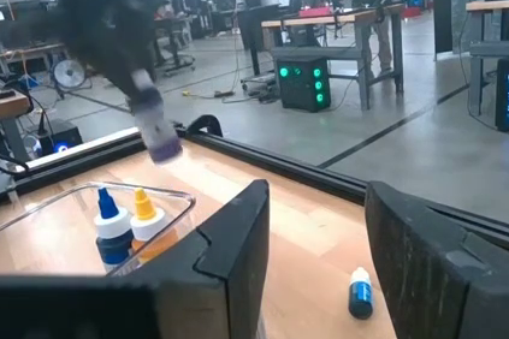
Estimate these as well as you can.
Q1. What's the forward offset of the small bottle at (360,290) from the fingertips along the tool axis? In cm, please.
A1. 15.2 centimetres

Q2. To aim straight at the blue bottle at (112,220), how far up or down in the end effector's frame should the gripper travel? In cm, please.
A2. 11.6 centimetres down

Q3. Would the gripper still be short of the blue bottle at (112,220) after advancing 9 centimetres in the direction it points?
A3. yes

Q4. vertical distance from gripper axis to the small bottle at (360,290) (gripper frame)? In cm, please.
A4. 16.8 centimetres down

Q5. Does the blue bottle at (112,220) appear on the right-hand side relative to the gripper?
A5. no

